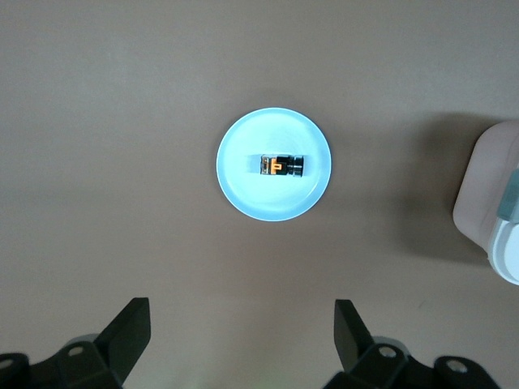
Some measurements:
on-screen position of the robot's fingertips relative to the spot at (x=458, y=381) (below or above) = above
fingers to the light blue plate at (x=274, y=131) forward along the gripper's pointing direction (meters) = 0.36
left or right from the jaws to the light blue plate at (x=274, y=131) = right
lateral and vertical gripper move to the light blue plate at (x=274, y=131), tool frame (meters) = right 0.03; up 0.14
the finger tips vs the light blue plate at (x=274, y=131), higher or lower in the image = lower
